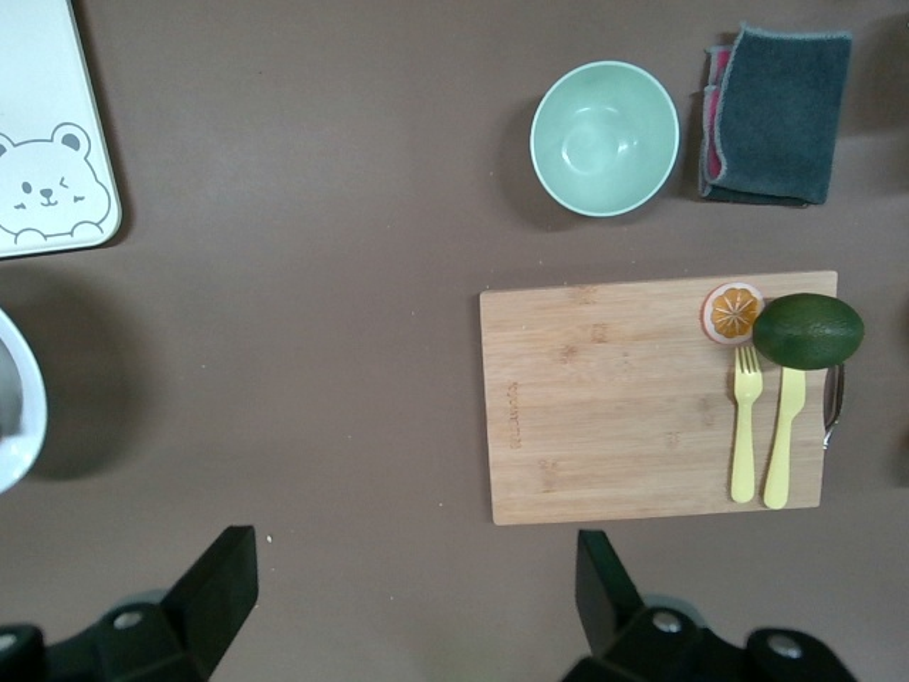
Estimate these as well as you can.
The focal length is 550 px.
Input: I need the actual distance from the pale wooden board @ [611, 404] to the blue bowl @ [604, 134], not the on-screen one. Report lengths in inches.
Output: 9.7 inches
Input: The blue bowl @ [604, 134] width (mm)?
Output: 117 millimeters
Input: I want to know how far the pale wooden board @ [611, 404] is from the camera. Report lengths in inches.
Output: 20.7 inches
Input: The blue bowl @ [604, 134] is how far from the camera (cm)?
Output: 47.5 centimeters
